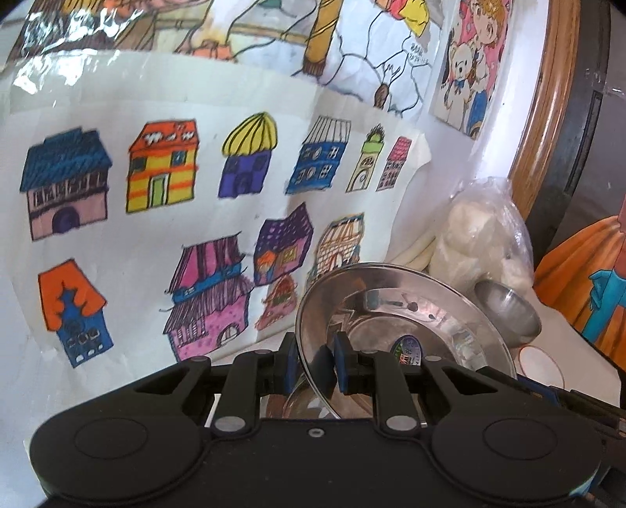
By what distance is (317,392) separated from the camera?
127mm

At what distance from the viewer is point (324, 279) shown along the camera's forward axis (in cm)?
18.9

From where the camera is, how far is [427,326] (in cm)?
20.3

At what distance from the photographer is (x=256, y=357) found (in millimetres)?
97

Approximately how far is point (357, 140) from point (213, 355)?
0.226m

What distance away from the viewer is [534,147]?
1.423 ft

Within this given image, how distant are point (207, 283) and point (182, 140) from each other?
0.339 ft

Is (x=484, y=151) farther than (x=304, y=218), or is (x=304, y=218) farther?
(x=484, y=151)

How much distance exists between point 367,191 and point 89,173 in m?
0.242

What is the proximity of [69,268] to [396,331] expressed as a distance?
0.210m

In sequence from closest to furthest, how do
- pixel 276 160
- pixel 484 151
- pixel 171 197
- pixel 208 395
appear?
1. pixel 208 395
2. pixel 171 197
3. pixel 276 160
4. pixel 484 151

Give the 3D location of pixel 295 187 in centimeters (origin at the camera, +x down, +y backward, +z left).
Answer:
(-5.9, -20.5, 1.4)

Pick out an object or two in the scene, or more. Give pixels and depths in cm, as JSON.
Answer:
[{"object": "shiny steel plate", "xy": [411, 309], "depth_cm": 21.0}]

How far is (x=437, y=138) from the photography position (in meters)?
0.328

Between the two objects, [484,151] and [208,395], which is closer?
[208,395]

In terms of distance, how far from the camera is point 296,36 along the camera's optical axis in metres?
0.134

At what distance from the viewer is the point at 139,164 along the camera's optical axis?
0.390 ft

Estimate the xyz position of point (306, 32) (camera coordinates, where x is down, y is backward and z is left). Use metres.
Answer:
(-0.144, -0.135, 0.006)
